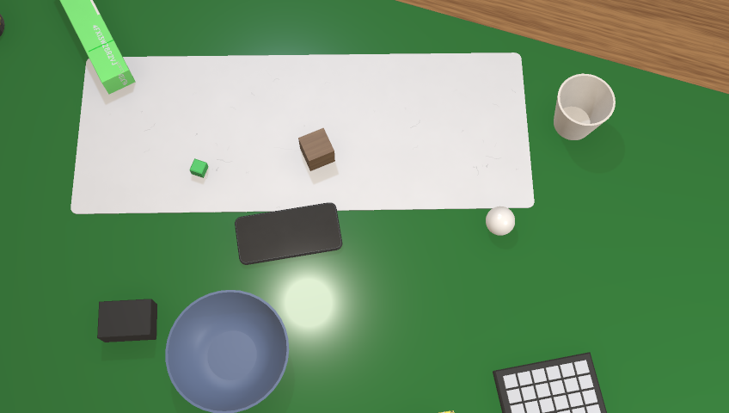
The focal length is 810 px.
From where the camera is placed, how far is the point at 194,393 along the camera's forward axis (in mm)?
1023

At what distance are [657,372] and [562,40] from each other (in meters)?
1.148

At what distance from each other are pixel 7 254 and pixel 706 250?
37.80 inches

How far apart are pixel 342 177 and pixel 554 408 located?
16.52 inches

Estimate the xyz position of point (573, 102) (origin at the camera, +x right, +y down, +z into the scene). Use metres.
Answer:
(0.304, -0.150, 1.177)

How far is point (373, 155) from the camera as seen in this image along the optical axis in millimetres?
1160

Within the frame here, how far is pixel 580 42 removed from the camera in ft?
6.611

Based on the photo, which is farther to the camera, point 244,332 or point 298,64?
point 298,64

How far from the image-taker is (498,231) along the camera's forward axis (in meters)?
1.098

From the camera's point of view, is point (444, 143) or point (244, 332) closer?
point (244, 332)

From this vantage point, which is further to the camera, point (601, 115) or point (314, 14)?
point (314, 14)

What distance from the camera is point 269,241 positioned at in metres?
1.108

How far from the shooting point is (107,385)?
105.3 cm

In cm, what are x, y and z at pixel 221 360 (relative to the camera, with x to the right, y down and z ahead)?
(-18.7, 20.1, 106.1)

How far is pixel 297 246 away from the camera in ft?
3.629

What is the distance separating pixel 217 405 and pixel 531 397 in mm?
398

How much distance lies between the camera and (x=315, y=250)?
3.624ft
